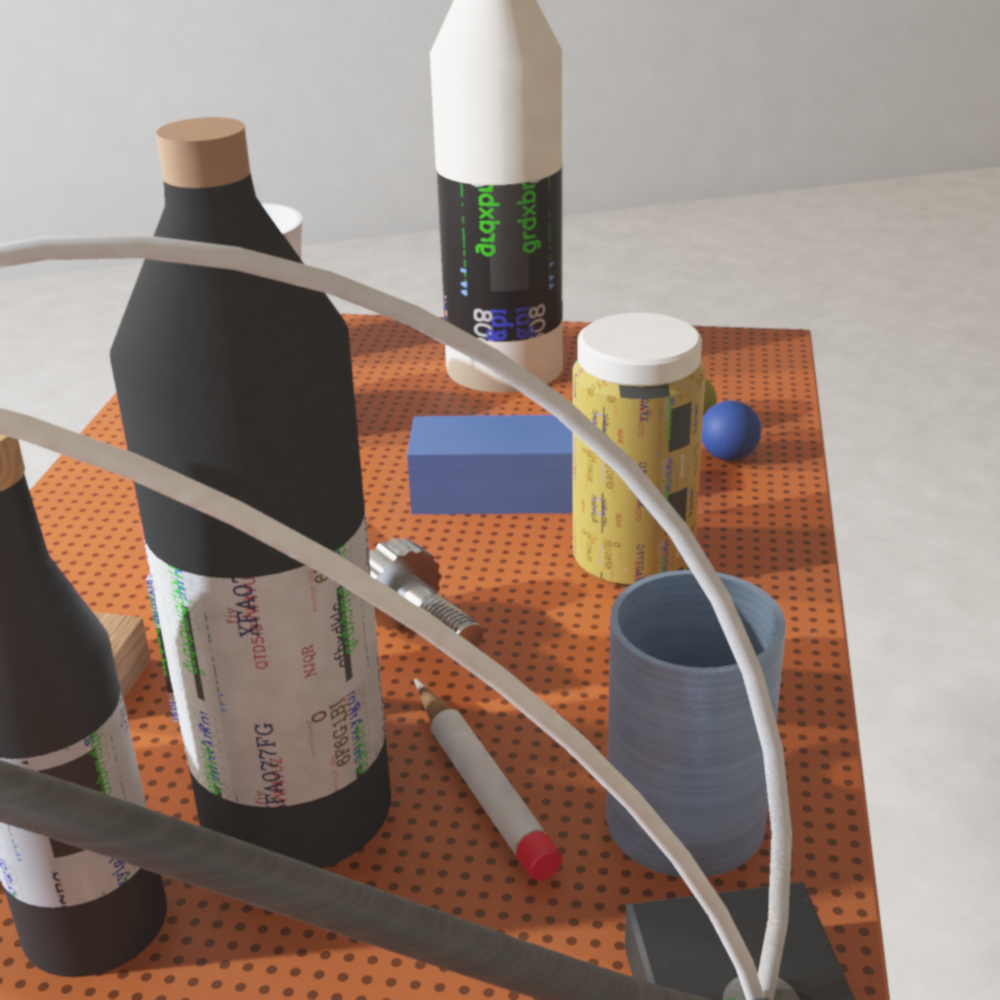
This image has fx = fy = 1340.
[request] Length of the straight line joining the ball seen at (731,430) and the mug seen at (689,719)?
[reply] 36 centimeters
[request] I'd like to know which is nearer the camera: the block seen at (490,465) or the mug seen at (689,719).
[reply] The mug
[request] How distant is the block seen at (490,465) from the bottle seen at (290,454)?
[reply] 34 centimeters
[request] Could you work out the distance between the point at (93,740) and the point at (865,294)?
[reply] 270 centimeters
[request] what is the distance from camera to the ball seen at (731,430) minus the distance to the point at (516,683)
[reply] 48 centimeters
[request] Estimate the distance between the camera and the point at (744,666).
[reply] 46 centimeters
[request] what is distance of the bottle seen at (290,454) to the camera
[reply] 48 centimeters
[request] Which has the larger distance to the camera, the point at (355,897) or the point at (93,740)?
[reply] The point at (93,740)
